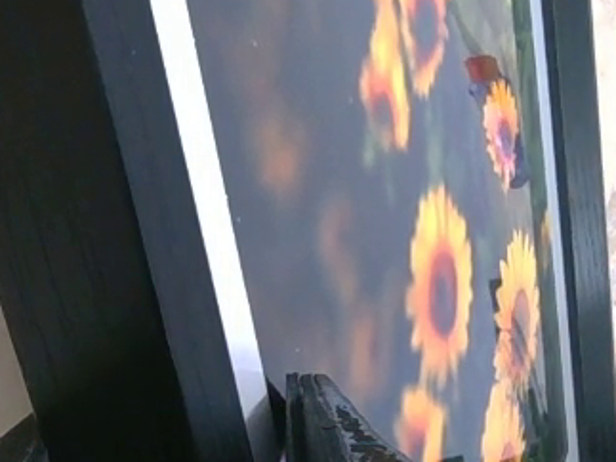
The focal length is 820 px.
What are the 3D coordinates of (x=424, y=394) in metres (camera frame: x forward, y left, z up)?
(0.211, -0.029, -0.042)

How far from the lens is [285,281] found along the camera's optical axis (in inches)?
5.75

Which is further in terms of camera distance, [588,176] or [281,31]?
[588,176]

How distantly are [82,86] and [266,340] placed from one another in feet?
0.20

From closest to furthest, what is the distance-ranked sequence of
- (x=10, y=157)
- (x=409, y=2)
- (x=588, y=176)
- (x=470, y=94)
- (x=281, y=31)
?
(x=10, y=157), (x=281, y=31), (x=409, y=2), (x=470, y=94), (x=588, y=176)

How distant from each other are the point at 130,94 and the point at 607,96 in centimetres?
38.7

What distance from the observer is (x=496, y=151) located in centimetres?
28.1

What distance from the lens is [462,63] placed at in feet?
0.81

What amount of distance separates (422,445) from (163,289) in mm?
133

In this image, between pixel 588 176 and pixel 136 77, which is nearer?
pixel 136 77

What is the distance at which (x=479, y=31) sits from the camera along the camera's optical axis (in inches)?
10.47

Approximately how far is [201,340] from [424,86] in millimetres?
133

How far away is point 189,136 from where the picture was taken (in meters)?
0.12

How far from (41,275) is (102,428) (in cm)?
2.1

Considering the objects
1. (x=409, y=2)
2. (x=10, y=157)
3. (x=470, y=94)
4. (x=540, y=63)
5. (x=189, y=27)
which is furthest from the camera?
(x=540, y=63)

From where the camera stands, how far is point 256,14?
0.14m

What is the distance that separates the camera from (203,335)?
102mm

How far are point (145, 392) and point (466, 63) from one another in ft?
0.59

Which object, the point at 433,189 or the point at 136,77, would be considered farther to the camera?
the point at 433,189

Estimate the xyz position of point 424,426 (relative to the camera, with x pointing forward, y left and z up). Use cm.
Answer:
(21.0, -2.9, -5.0)

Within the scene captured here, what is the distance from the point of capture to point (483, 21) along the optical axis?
269 mm

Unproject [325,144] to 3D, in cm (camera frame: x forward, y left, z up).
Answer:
(16.5, -0.3, 1.7)

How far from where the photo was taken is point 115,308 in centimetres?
9.4
